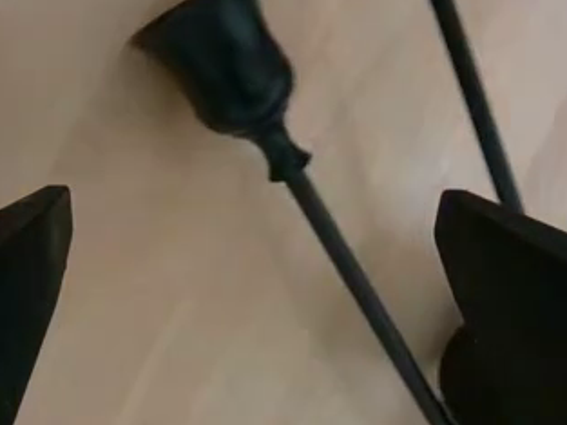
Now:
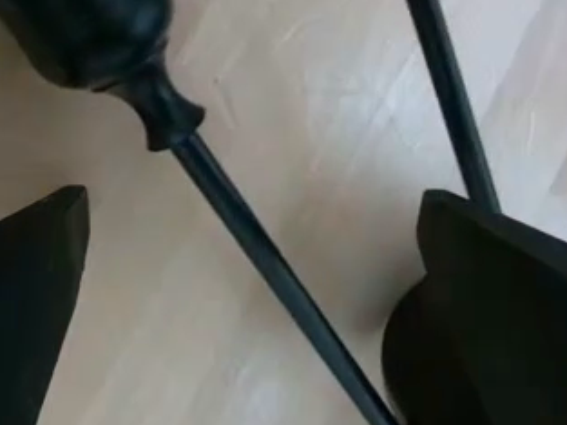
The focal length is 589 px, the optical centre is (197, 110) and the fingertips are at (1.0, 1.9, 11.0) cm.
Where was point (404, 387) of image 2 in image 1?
[458, 406]
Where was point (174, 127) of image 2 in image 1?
[289, 166]
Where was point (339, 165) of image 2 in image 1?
[402, 215]
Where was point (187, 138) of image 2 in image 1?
[297, 174]
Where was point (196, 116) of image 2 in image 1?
[304, 160]
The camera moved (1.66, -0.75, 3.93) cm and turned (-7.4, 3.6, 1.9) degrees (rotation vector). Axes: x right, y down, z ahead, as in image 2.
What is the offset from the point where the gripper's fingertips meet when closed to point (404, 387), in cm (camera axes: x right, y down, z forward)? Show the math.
In image 1: (458, 406)
Lens distortion: small
Corrected for the turn = (458, 406) rotated by (7.4, -3.6, -1.9) degrees = (410, 303)
Shift in y = 303 - 387 = -84 px
Pixels from centre = 303 - 110 = 193 px
Depth = (focal length · move down - pixels from centre · move ahead) / shift = (589 · (-0.75) - 193 · 3.93) / (-84) = (-441.75 - 758.49) / (-84) = -1200.24 / (-84) = 14.3 cm
Right of the camera = (x - centre x) · depth / focal length = (404 - 197) · 14.3 / 589 = 5.0 cm
Down from the camera = (y - centre y) · depth / focal length = (387 - 110) · 14.3 / 589 = 6.7 cm
Offset = (right, down, depth) - fingertips = (5.0, 6.7, 14.3) - (1.0, 1.9, 11.0) = (4.0, 4.8, 3.3) cm
Between the fingers? no
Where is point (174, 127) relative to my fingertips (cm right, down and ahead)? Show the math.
In image 1: (289, 166)
Lens distortion: small
Corrected for the turn = (289, 166) rotated by (7.4, -3.6, -1.9) degrees = (252, 87)
Shift in x = 252 - 174 = 78 px
Pixels from centre = 252 - 197 = 55 px
Depth = (focal length · move right - pixels from centre · move ahead) / shift = (589 · 1.66 - 55 · 3.93) / 78 = (977.74 - 216.15) / 78 = 761.59 / 78 = 9.8 cm
Right of the camera = (x - centre x) · depth / focal length = (174 - 197) · 9.8 / 589 = -0.4 cm
Down from the camera = (y - centre y) · depth / focal length = (127 - 110) · 9.8 / 589 = 0.3 cm
Offset = (right, down, depth) - fingertips = (-0.4, 0.3, 9.8) - (1.0, 1.9, 11.0) = (-1.4, -1.6, -1.2) cm
Between the fingers? no
